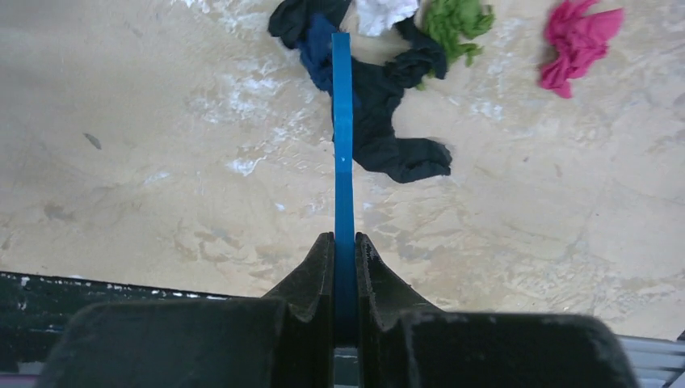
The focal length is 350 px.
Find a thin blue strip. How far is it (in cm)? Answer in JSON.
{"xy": [346, 248], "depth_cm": 11.9}
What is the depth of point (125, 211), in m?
0.294
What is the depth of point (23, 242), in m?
0.299
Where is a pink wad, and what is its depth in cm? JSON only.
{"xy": [578, 34], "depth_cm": 23.7}
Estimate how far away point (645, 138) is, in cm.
30.5
